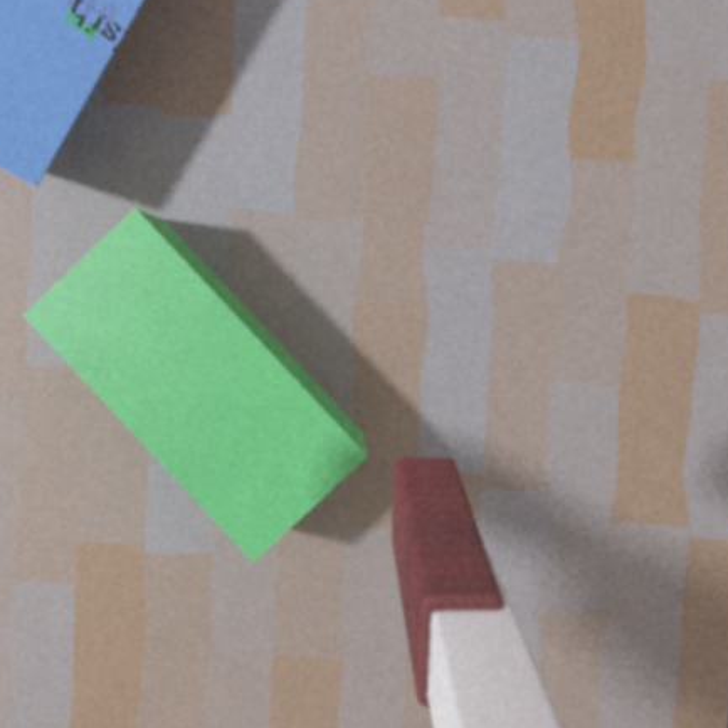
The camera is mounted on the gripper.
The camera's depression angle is 83 degrees.
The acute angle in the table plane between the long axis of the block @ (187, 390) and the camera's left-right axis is 47 degrees.
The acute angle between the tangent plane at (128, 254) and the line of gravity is 90 degrees.
